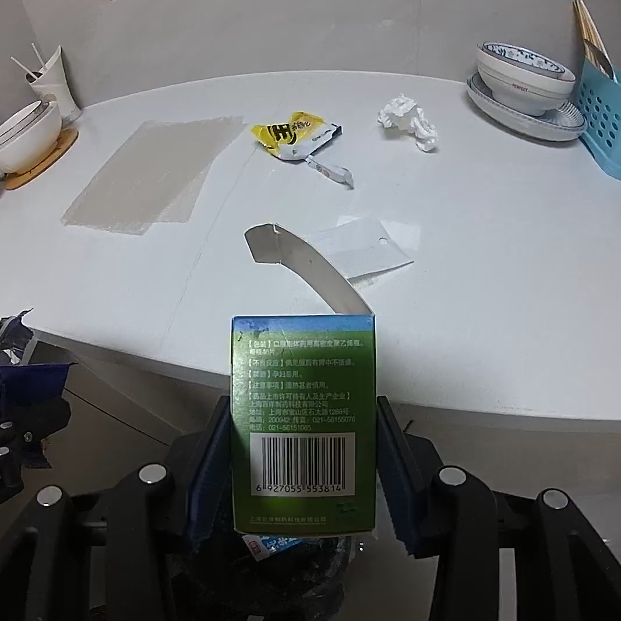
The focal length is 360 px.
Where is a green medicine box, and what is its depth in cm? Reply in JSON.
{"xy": [304, 399], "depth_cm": 10.9}
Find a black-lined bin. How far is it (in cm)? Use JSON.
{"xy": [292, 586], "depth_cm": 45.4}
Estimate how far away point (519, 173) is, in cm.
33.6
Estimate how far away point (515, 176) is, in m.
0.333
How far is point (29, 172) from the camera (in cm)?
48.7
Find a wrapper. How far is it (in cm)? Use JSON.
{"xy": [27, 376], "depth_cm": 14.6}
